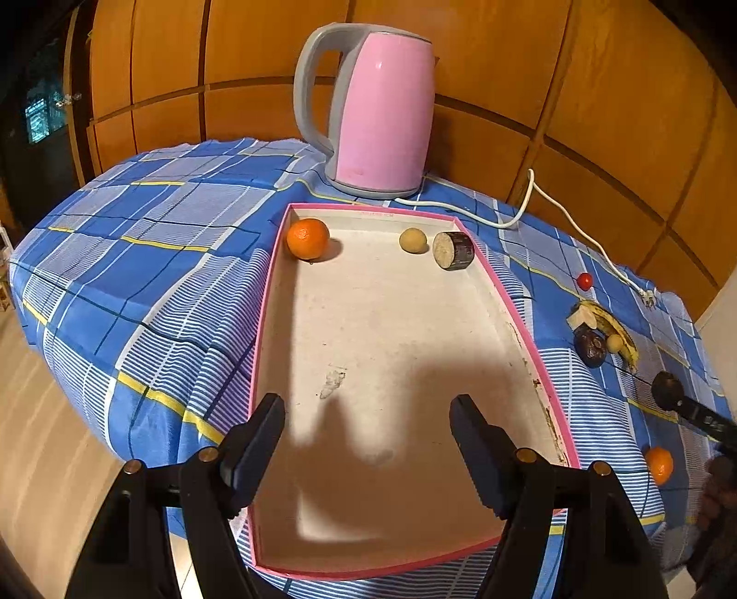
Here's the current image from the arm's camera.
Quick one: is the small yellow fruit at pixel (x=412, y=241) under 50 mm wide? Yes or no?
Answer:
Yes.
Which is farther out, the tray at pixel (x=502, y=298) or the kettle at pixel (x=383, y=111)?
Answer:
kettle
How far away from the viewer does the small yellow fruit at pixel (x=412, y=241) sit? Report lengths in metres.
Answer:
0.271
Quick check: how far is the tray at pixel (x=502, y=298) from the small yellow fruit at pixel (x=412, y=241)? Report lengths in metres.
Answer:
0.105
